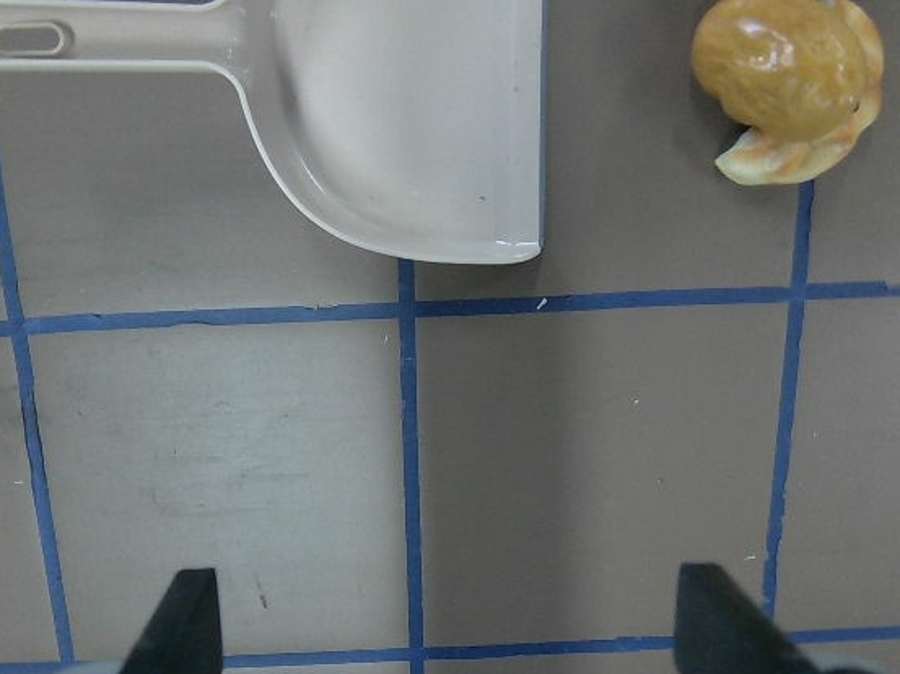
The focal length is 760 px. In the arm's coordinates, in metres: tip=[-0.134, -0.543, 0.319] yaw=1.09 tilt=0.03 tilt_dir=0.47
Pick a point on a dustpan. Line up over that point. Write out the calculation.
Dustpan: at (391, 108)
Where the gripper would land: (408, 333)
Error right in the picture ≈ -0.008 m
Error up in the picture ≈ 0.132 m
Picture right, in the arm's axes = (cos(yaw), sin(yaw)) = (cos(1.09), sin(1.09)) = (0.462, 0.887)
Picture up, in the arm's axes = (-sin(yaw), cos(yaw)) = (-0.887, 0.462)
Move = error right × picture right + error up × picture up = -0.008 × (0.462, 0.887) + 0.132 × (-0.887, 0.462) = (-0.121, 0.054) m
Target = tip + move = (-0.134, -0.543) + (-0.121, 0.054) = (-0.255, -0.489) m
Distance to move = √((-0.121)² + 0.054²) = 0.133 m
Lined up before the move (within 0.02 m)? 0.133 ≥ 0.02, so no
